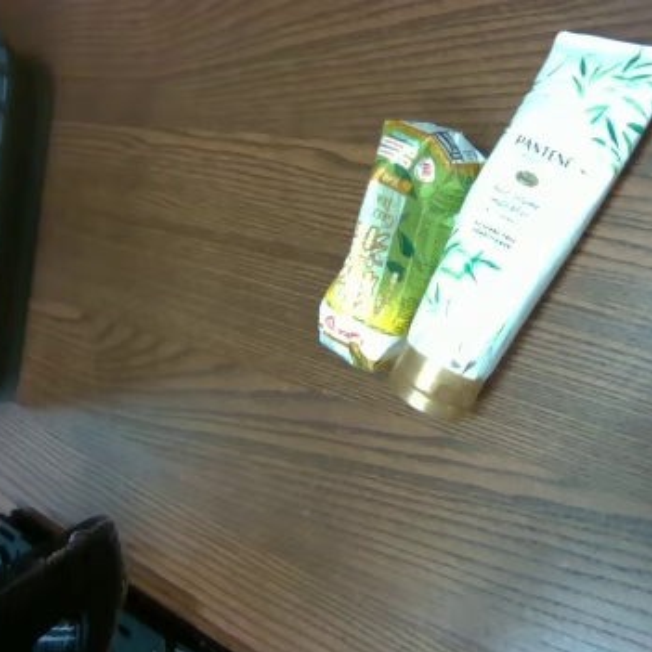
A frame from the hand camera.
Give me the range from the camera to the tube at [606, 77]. 296 mm, roughly.
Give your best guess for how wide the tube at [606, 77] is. Maybe 60 mm.
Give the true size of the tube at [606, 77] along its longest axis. It's 212 mm long.
